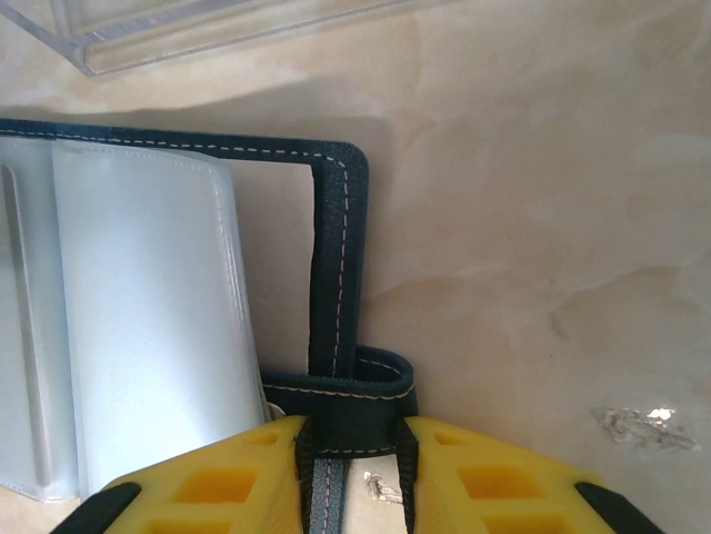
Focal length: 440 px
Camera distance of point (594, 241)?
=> 7.6 centimeters
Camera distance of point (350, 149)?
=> 8.5 centimeters
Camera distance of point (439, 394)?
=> 9.1 centimeters
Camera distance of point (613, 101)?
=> 7.1 centimeters
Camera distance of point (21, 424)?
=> 11.5 centimeters
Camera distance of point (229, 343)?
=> 8.9 centimeters
